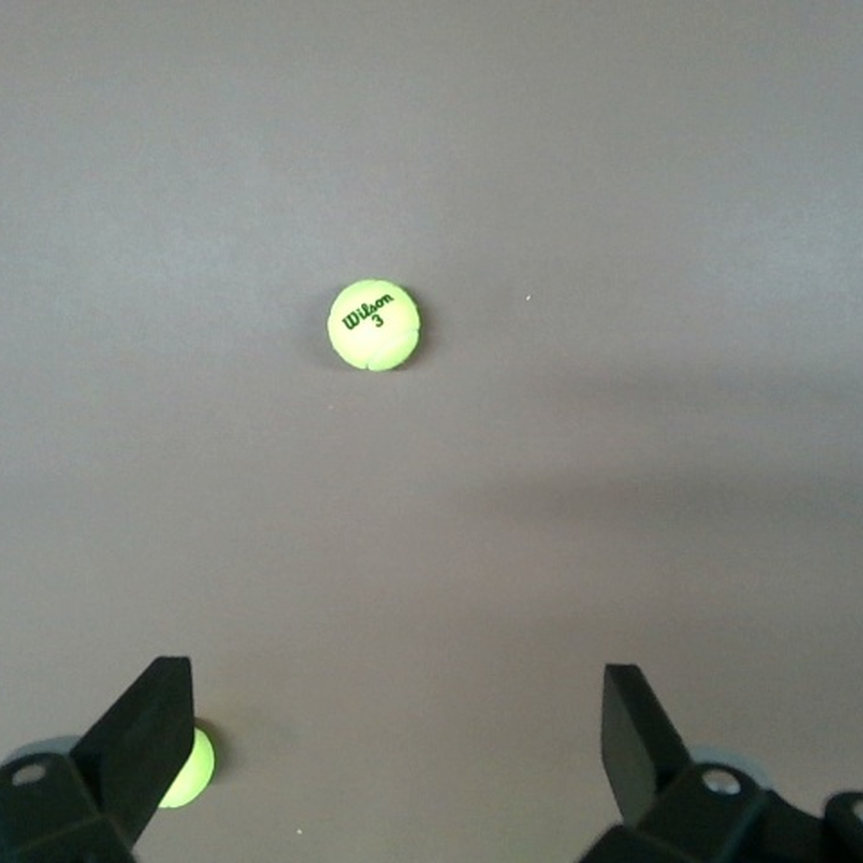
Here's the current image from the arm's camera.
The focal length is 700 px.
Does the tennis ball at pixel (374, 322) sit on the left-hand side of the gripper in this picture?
yes
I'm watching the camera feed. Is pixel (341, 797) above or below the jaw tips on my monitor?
Below.
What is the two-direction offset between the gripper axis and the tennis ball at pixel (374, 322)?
Left by 3.9cm; up by 11.6cm.
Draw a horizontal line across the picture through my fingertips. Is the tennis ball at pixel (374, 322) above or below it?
Above.
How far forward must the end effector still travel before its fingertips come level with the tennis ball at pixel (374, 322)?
Roughly 34.7cm.
